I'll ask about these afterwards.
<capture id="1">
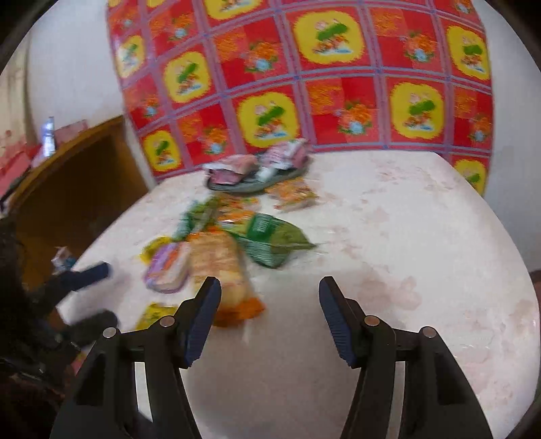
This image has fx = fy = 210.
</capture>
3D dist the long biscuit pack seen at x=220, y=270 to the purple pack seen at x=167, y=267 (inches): 2.6
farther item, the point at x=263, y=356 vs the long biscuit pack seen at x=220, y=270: long biscuit pack seen at x=220, y=270
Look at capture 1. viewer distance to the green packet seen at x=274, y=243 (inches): 5.8
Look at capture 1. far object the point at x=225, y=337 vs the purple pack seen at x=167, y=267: purple pack seen at x=167, y=267
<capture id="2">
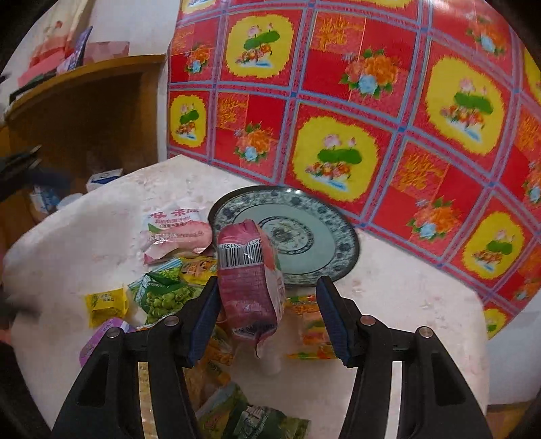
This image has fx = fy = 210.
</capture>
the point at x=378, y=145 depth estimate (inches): 8.6
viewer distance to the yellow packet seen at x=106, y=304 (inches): 4.5
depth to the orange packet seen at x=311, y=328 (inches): 5.4
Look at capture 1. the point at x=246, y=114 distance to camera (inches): 14.3
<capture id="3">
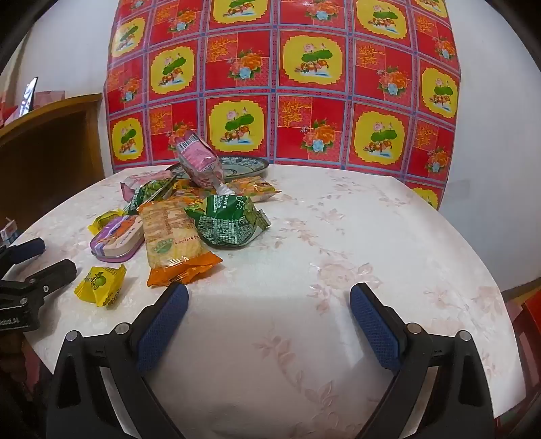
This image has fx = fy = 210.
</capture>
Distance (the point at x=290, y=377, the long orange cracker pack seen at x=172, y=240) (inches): 4.2
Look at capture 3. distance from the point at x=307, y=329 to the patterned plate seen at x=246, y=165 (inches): 13.0
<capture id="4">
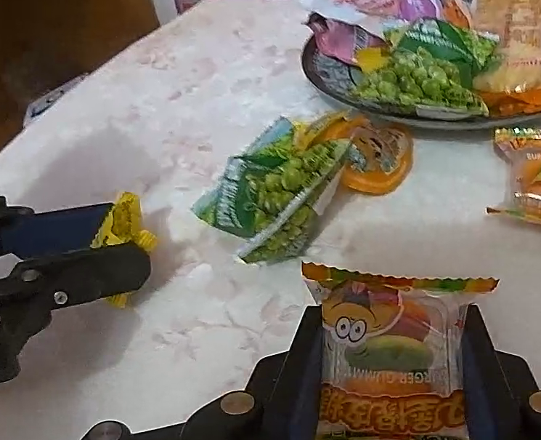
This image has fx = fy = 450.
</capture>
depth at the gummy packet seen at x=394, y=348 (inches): 3.9
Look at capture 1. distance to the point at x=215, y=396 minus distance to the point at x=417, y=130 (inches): -7.8
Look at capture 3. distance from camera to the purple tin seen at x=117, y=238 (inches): 5.4
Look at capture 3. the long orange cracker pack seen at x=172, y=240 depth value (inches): 5.0
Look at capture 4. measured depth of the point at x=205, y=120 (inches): 10.4
